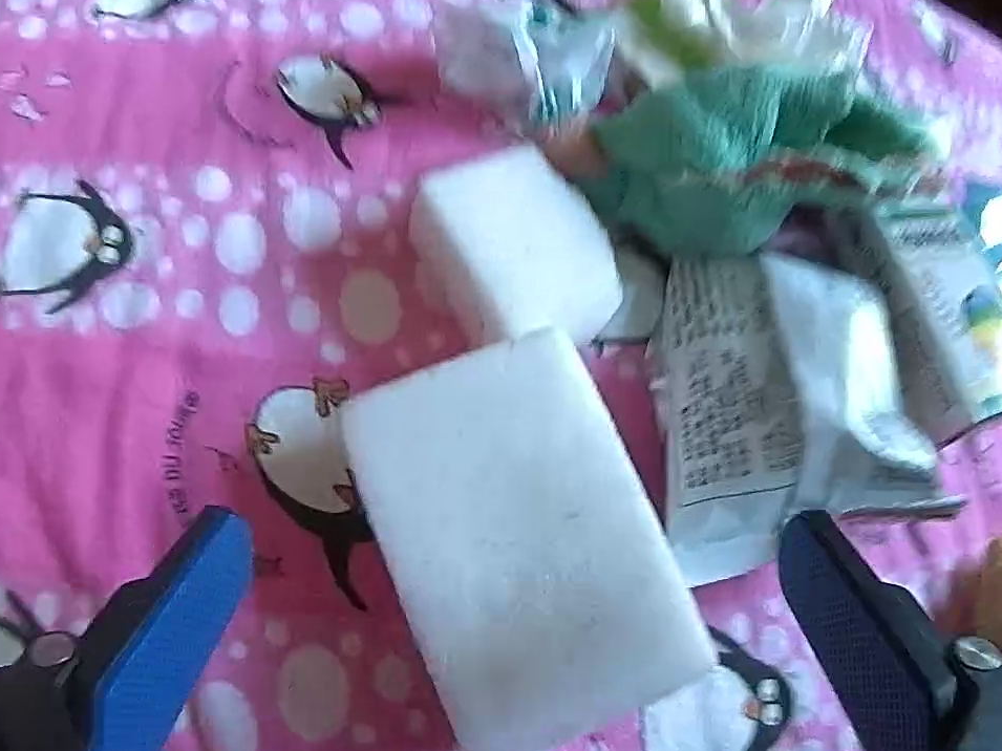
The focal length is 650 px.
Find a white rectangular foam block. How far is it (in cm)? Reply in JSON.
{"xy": [550, 607], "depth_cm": 12.4}
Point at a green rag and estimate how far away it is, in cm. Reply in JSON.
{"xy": [695, 152], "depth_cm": 18.4}
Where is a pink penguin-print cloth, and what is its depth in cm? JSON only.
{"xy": [65, 261], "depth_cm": 16.7}
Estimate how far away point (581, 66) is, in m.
0.23
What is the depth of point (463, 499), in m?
0.13
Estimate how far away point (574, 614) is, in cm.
12.3
